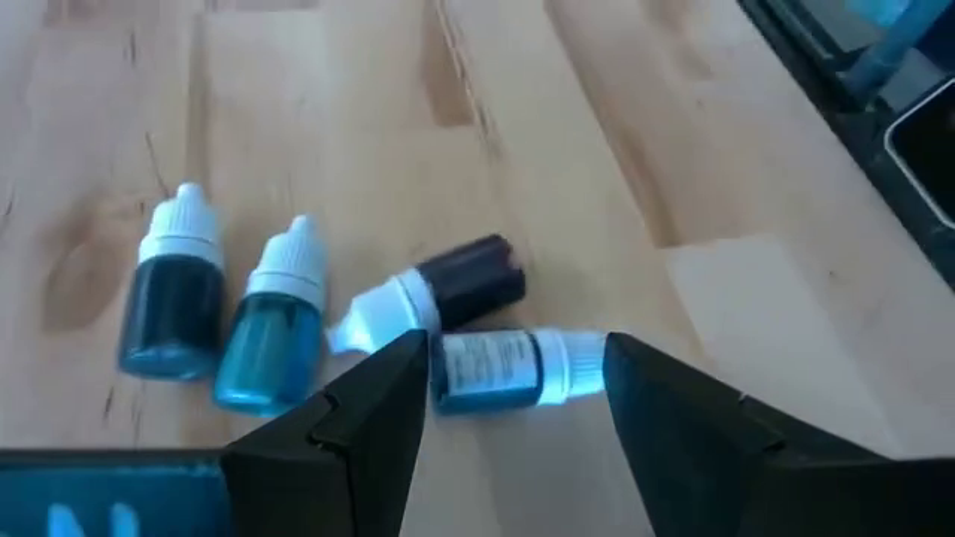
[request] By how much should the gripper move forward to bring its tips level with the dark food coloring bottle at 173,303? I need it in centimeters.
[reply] approx. 1.3cm
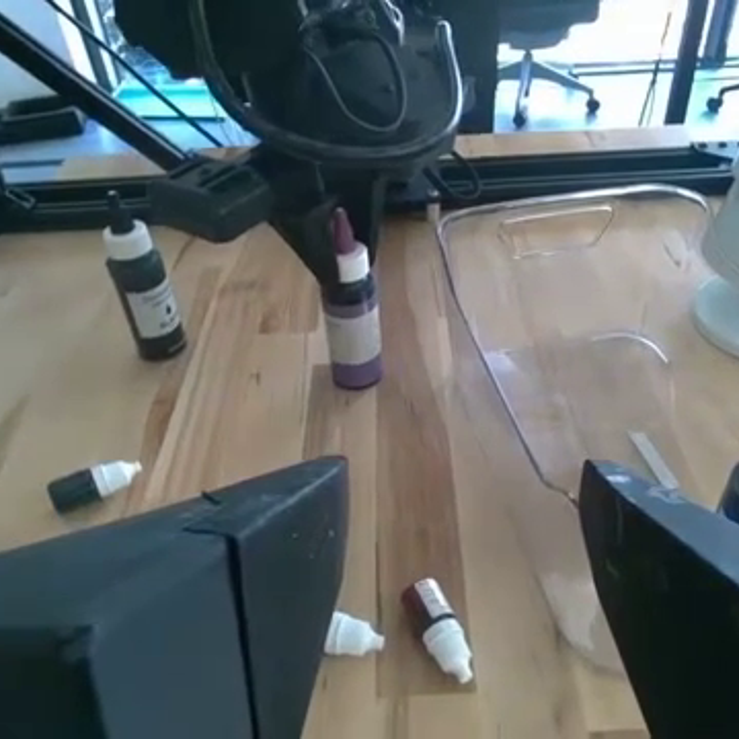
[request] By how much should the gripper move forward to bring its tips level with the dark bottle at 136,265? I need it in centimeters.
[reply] approx. 33.0cm
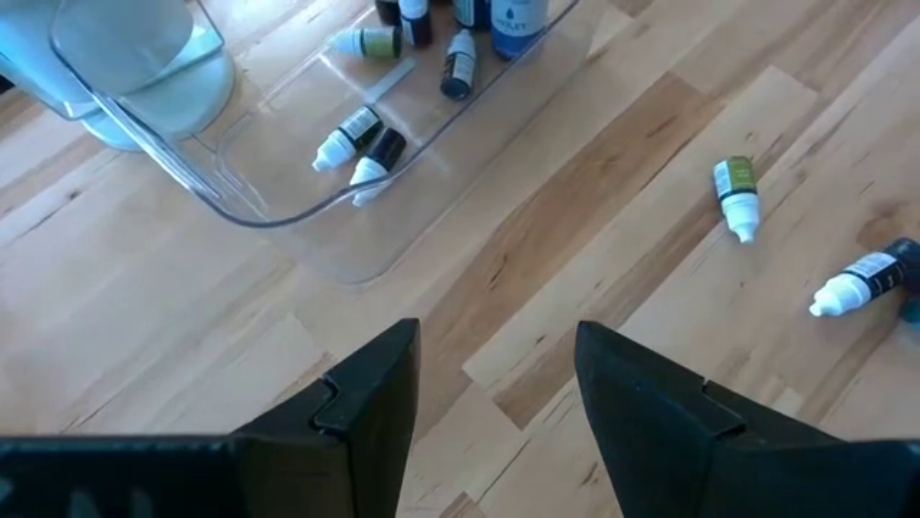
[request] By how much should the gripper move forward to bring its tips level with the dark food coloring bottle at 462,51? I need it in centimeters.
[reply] approx. 23.2cm
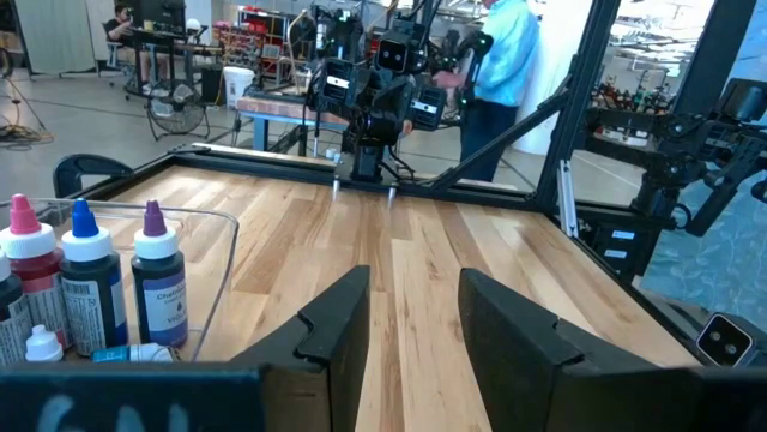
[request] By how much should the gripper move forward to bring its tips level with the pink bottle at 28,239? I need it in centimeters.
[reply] approx. 13.1cm
